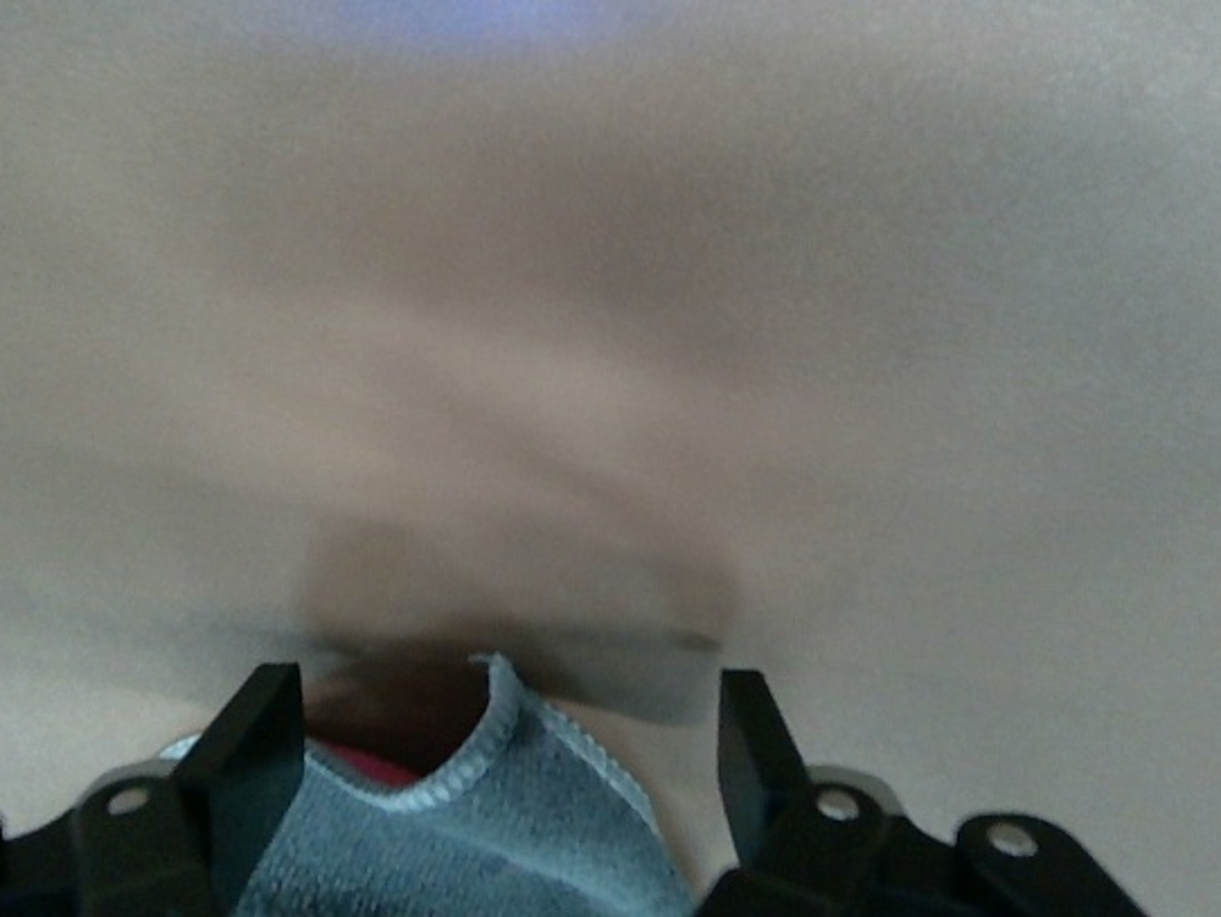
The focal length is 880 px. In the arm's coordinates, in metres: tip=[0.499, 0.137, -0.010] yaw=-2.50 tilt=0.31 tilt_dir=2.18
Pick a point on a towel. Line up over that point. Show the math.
Towel: at (469, 841)
Where the gripper would land: (518, 699)
Gap right in the image ≈ -0.009 m
Gap up in the image ≈ -0.016 m
Image right, in the arm's axes = (cos(yaw), sin(yaw)) = (cos(-2.50), sin(-2.50)) = (-0.801, -0.598)
Image up, in the arm's axes = (-sin(yaw), cos(yaw)) = (0.598, -0.801)
Move = gap right · image right + gap up · image up = -0.009 · (-0.801, -0.598) + (-0.016) · (0.598, -0.801) = (-0.002, 0.018) m
Goal = tip + move = (0.499, 0.137) + (-0.002, 0.018) = (0.497, 0.155) m
Distance to move = √((-0.002)² + 0.018²) = 0.018 m
Lined up before the move (within 0.02 m)? 0.018 < 0.02, so yes
